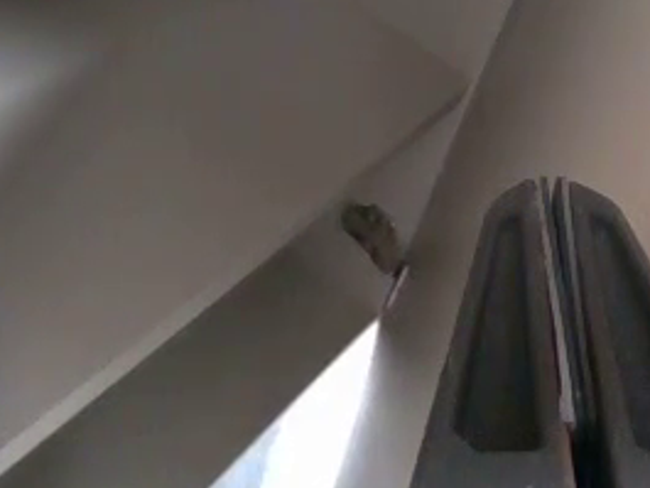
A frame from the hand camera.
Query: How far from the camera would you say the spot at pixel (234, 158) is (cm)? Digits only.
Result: 40.1
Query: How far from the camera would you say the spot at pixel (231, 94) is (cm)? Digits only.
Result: 42.5
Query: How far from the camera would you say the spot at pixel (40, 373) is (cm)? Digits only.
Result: 31.6
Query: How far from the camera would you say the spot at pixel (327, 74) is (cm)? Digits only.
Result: 45.3
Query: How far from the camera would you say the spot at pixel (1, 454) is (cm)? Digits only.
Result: 29.9
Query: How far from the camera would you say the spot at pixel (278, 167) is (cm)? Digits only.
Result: 40.3
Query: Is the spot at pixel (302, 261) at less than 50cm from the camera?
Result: no
